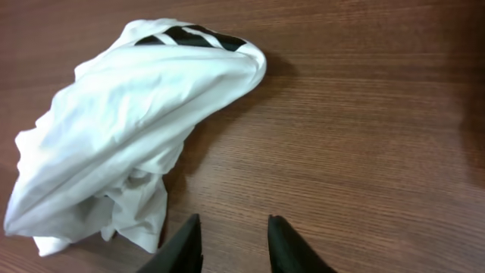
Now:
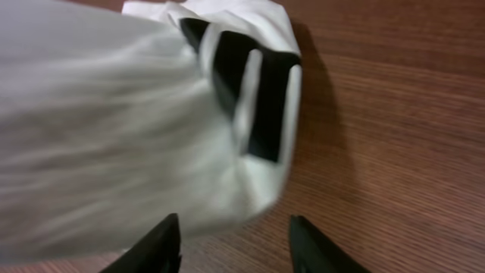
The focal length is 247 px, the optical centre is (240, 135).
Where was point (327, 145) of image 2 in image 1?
[219, 135]
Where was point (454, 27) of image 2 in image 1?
[276, 48]
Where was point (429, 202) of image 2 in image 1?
[279, 156]
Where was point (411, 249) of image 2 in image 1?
[274, 189]
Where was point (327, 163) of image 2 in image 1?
[220, 146]
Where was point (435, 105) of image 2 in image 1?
[274, 96]
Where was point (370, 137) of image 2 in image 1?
[242, 124]
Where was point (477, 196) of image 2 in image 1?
[302, 146]
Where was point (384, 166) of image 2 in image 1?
[252, 140]
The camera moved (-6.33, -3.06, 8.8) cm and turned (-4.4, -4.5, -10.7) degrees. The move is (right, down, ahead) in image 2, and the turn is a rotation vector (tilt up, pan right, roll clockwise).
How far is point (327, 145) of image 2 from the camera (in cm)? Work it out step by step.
In image 1: (219, 135)
Lens distortion: small
Corrected for the turn = (219, 135) rotated by (4.4, 4.5, 10.7) degrees = (240, 114)
Shift in x = 240 − 327 = -87 px
Pixels from centre = 240 − 240 = 0 px
Depth = (focal length × move right − pixels from centre × move ahead) ÷ shift = (247 × (-6.33) − 0 × 8.8) ÷ (-87) = (-1563.51 − 0) ÷ (-87) = -1563.51 ÷ (-87) = 18.0 cm
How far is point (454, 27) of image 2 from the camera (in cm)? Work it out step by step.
In image 1: (276, 48)
Lens distortion: small
Corrected for the turn = (276, 48) rotated by (4.4, 4.5, 10.7) degrees = (316, 35)
Shift in x = 316 − 454 = -138 px
Pixels from centre = 316 − 240 = 76 px
Depth = (focal length × move right − pixels from centre × move ahead) ÷ shift = (247 × (-6.33) − 76 × 8.8) ÷ (-138) = (-1563.51 − 668.8) ÷ (-138) = -2232.31 ÷ (-138) = 16.2 cm
